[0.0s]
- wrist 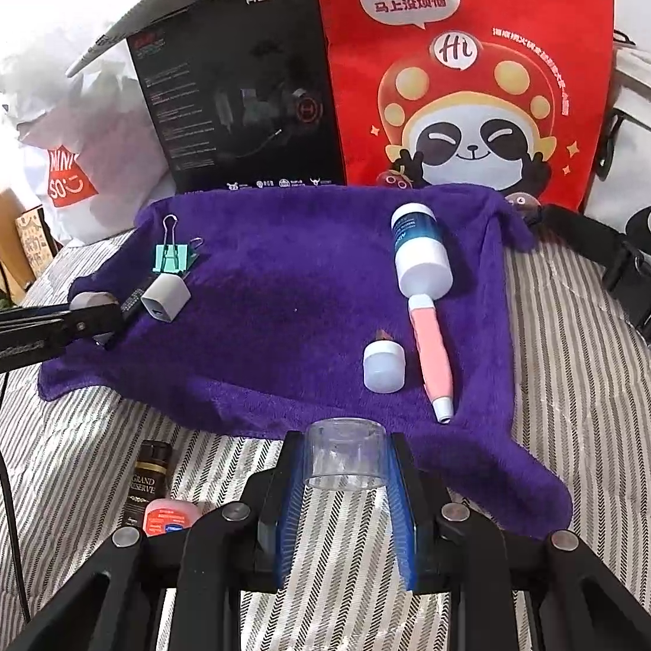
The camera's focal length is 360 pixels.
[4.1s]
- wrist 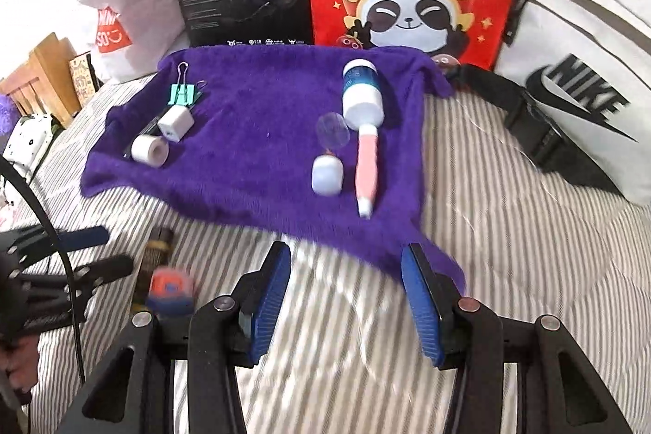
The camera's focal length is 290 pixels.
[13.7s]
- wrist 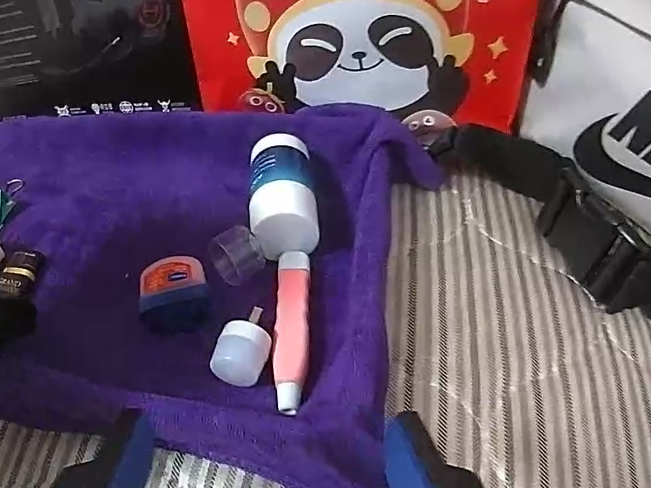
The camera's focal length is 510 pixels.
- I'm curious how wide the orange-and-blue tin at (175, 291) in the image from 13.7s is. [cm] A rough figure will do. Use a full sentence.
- The real width of the orange-and-blue tin at (175, 291) in the image from 13.7s is roughly 3 cm.
